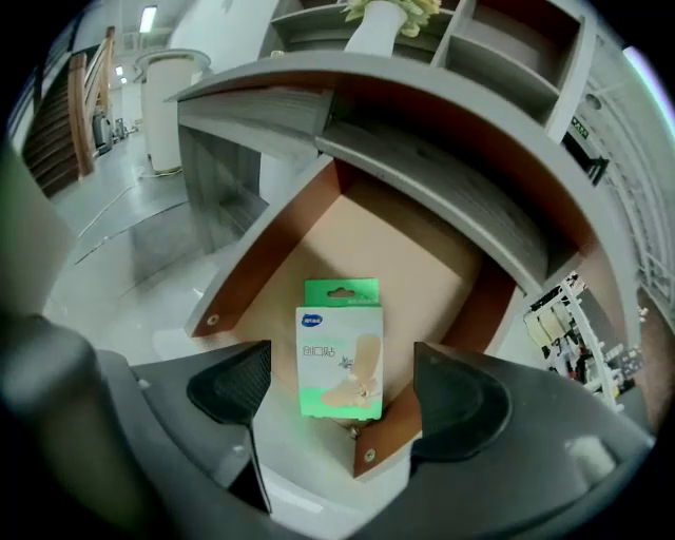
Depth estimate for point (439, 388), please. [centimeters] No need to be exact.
roughly 5cm
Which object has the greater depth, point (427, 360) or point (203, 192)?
point (203, 192)
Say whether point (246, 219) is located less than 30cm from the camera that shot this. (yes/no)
no
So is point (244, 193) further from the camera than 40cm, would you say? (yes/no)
yes
